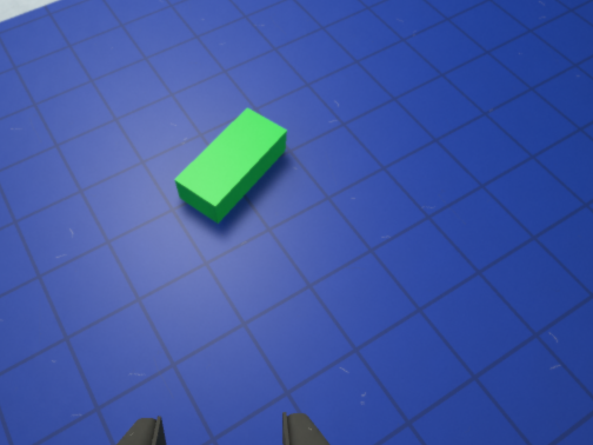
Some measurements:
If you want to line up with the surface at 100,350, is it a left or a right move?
The surface at 100,350? left.

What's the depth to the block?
Depth: 34.6 centimeters.

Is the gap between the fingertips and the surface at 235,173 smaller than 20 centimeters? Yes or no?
no

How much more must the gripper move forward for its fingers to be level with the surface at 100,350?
Still 15.0 centimeters.

